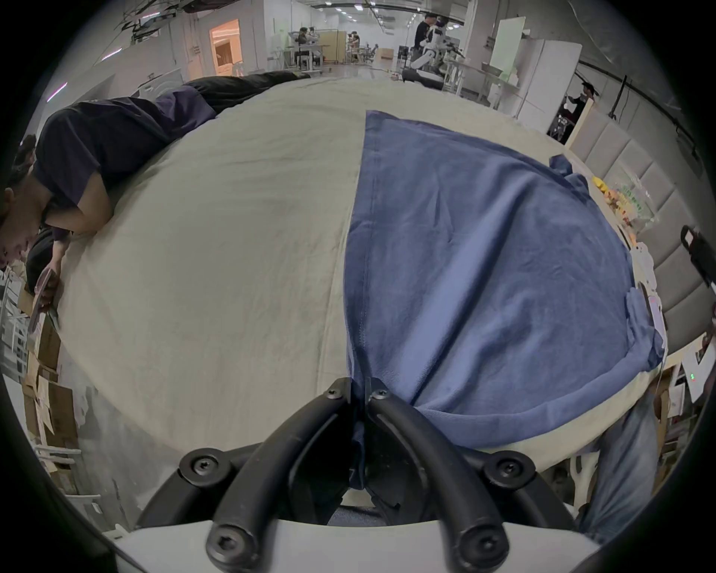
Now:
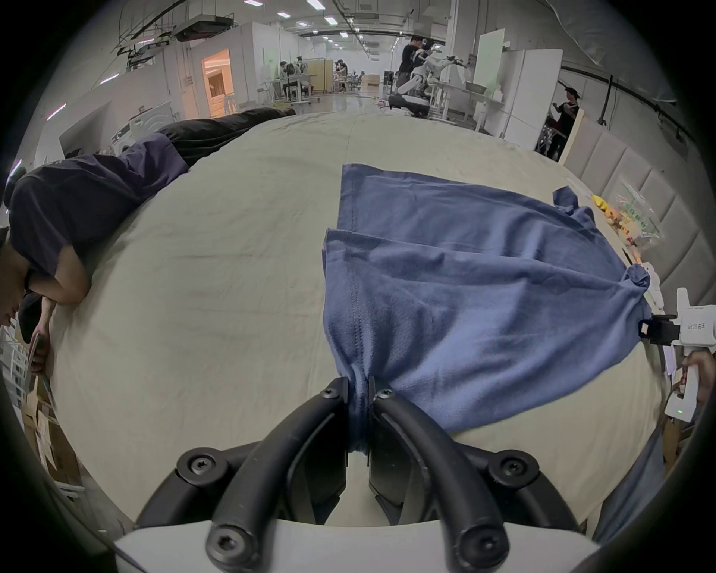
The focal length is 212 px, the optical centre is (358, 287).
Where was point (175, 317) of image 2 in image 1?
[220, 199]
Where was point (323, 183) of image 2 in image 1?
[349, 122]
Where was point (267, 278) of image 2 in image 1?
[308, 171]
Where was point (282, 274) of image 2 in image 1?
[320, 169]
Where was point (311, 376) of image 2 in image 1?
[346, 225]
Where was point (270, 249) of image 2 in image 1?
[309, 155]
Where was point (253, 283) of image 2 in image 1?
[296, 173]
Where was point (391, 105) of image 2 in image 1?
[404, 79]
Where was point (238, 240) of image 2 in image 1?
[280, 151]
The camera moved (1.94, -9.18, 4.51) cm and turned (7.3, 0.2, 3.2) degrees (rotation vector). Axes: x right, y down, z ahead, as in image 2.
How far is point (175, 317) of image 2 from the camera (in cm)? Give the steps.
Match in image 1: (220, 199)
Lens distortion: too large to triangulate
Depth by eye: about 15.3 cm
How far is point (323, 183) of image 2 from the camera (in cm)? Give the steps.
Match in image 1: (349, 122)
Lens distortion: too large to triangulate
Depth by eye: about 28.0 cm
